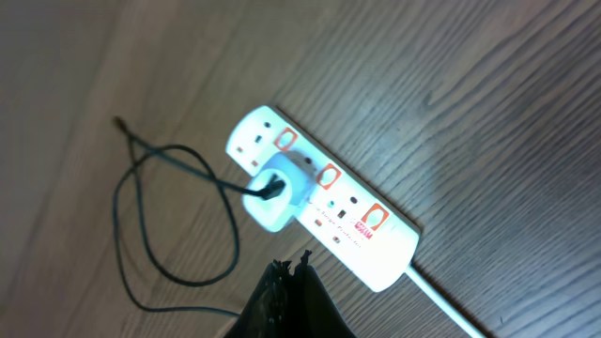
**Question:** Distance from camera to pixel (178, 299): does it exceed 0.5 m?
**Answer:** No.

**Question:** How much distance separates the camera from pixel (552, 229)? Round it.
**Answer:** 0.23 m.

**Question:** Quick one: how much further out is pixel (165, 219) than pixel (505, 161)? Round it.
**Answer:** 0.17 m.

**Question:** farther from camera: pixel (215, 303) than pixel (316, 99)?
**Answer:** Yes.

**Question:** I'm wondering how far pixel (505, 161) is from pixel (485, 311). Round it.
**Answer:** 0.13 m.

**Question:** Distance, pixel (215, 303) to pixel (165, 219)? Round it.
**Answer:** 0.13 m.

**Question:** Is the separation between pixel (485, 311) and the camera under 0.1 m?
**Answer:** No.

